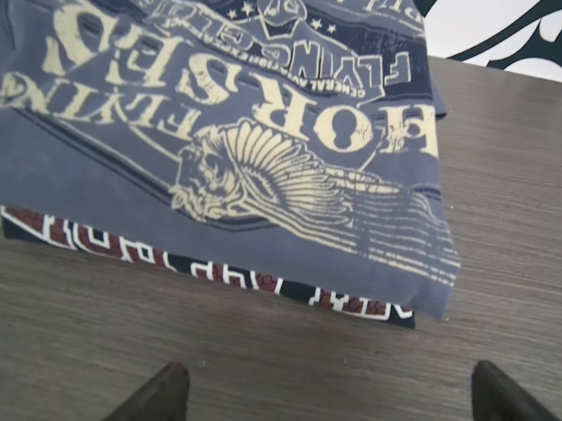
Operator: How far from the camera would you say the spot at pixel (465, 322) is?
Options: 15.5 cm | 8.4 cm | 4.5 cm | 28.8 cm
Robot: 15.5 cm
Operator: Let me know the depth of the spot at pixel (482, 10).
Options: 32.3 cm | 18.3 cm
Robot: 32.3 cm
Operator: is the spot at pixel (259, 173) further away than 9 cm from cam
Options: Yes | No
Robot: Yes
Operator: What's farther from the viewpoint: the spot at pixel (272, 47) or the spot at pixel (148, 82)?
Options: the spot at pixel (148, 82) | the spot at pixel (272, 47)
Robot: the spot at pixel (272, 47)
